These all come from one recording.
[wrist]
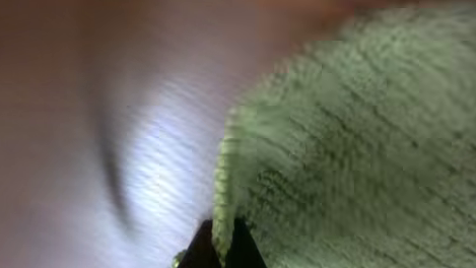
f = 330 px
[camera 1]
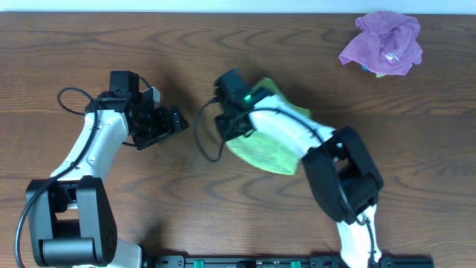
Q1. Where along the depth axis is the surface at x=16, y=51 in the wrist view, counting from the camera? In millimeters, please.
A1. Roughly 113 mm.

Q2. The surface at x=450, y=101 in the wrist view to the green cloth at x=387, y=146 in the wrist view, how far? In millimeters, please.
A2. Approximately 20 mm.

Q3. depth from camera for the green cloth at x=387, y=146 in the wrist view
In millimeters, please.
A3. 97 mm.

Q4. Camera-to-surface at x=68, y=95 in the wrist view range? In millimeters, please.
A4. It's about 114 mm away.

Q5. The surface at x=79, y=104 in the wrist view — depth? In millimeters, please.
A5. That's 114 mm.

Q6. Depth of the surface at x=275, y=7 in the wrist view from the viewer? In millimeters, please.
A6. The surface at x=275, y=7 in the wrist view sits about 96 mm away.

